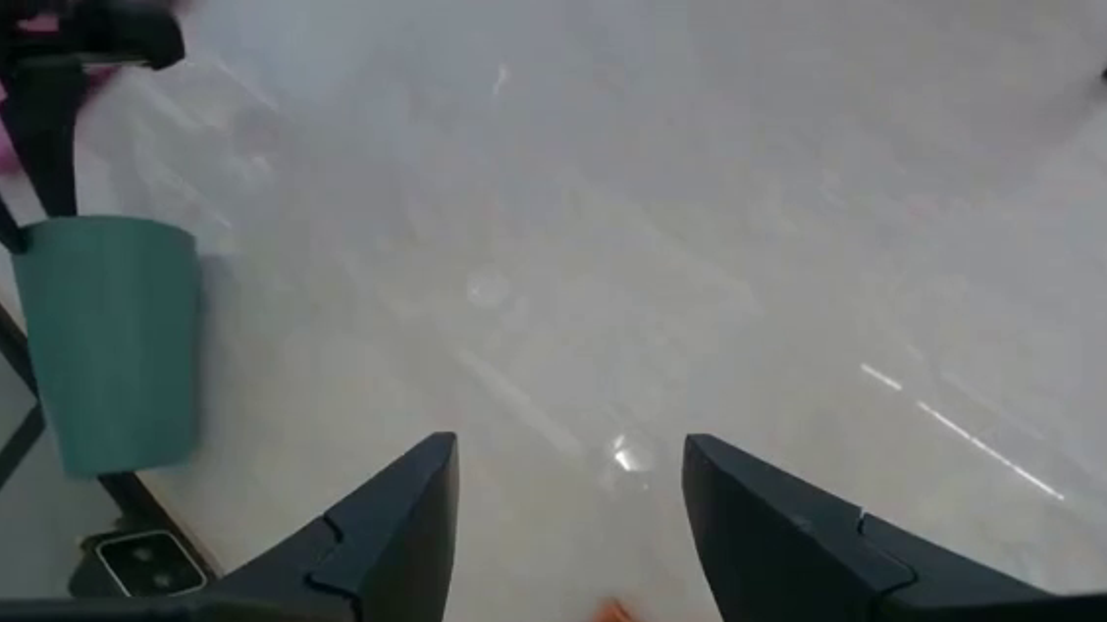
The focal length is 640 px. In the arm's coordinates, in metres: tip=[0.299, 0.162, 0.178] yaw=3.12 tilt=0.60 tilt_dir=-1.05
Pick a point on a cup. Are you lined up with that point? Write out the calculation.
Cup: pixel (108, 336)
Where the gripper would land if lowered straight down: (693, 450)
Error right in the image ≈ -0.278 m
Error up in the image ≈ 0.056 m
Image right, in the arm's axes = (cos(yaw), sin(yaw)) = (cos(3.12), sin(3.12)) = (-1.000, 0.022)
Image up, in the arm's axes = (-sin(yaw), cos(yaw)) = (-0.022, -1.000)
Move = error right · image right + error up · image up = -0.278 · (-1.000, 0.022) + 0.056 · (-0.022, -1.000) = (0.277, -0.062) m
Goal = tip + move = (0.299, 0.162) + (0.277, -0.062) = (0.576, 0.100) m
Distance to move = √(0.277² + (-0.062)²) = 0.284 m
Lined up (within 0.02 m)? 0.284 ≥ 0.02, so no
